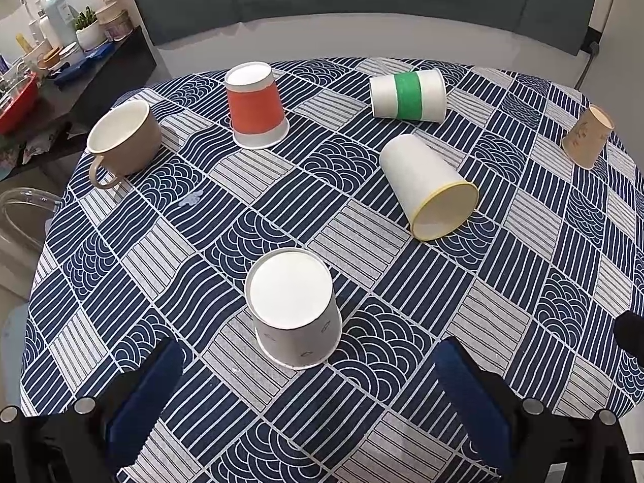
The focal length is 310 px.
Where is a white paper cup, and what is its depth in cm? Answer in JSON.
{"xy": [293, 311], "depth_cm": 18.3}
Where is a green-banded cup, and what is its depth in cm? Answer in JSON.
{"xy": [408, 95], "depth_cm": 33.0}
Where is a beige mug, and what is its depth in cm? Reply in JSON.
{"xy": [123, 143], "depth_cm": 31.5}
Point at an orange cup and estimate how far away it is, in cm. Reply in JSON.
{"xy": [256, 106], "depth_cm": 32.2}
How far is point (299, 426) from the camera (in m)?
0.229
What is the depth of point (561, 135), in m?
0.362
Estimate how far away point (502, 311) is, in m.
0.257
